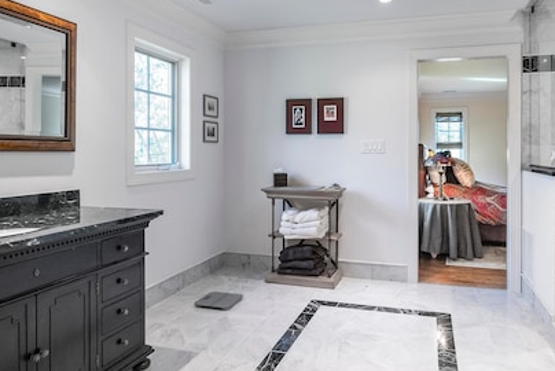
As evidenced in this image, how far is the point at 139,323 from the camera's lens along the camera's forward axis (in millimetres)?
2369

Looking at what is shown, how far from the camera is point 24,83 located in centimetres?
232

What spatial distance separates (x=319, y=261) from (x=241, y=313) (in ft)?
3.32

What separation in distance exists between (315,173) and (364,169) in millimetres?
504

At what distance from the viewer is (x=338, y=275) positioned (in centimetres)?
384

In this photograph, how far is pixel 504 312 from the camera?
3.01 m

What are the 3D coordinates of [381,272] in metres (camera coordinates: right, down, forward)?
(1.02, 0.84, 3.89)

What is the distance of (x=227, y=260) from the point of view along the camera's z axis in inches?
175

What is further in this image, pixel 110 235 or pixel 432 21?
pixel 432 21

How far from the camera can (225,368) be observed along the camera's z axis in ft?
7.72

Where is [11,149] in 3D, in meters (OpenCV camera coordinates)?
(-1.37, -0.20, 2.25)

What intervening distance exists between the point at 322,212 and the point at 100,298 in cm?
210

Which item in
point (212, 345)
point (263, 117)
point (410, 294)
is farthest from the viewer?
point (263, 117)

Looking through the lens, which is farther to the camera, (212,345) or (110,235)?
(212,345)

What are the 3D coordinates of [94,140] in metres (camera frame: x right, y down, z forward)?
(-1.19, -0.30, 2.78)

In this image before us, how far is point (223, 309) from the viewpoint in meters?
3.22

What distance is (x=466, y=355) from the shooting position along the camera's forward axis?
241cm

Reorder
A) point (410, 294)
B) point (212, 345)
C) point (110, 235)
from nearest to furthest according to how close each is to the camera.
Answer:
1. point (110, 235)
2. point (212, 345)
3. point (410, 294)

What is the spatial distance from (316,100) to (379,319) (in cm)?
214

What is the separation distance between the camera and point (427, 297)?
339 cm

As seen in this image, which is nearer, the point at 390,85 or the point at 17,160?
the point at 17,160

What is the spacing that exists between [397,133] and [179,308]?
2.43 metres

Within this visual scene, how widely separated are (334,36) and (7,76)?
8.93ft
